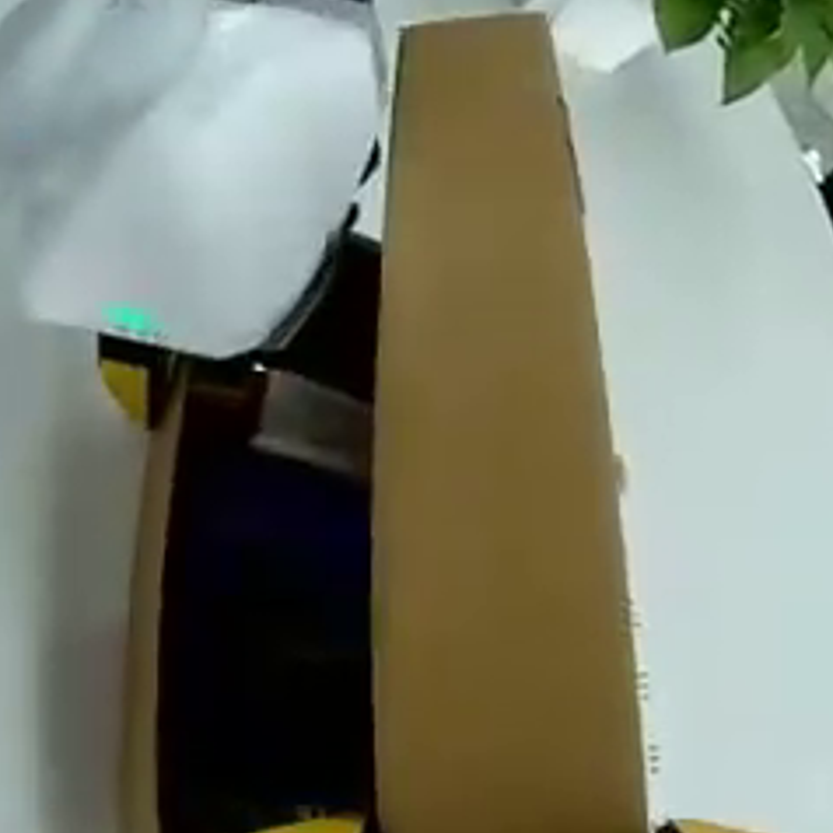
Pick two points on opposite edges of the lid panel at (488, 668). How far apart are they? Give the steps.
Actual size ~ 4.1 cm
Edge pixels: (375, 675), (634, 661)
Size in the image = sqrt((634 - 375)**2 + (675 - 661)**2) = 259 px
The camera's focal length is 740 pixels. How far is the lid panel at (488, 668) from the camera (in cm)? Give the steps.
Depth = focal length * actual size / size in the image = 740 * 4.1 / 259 = 11.7 cm
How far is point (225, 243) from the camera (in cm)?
12.9
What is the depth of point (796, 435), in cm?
61.6
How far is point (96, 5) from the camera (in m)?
0.089
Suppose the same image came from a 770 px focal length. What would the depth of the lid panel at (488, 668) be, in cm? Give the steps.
Depth = focal length * actual size / size in the image = 770 * 4.1 / 259 = 12.2 cm
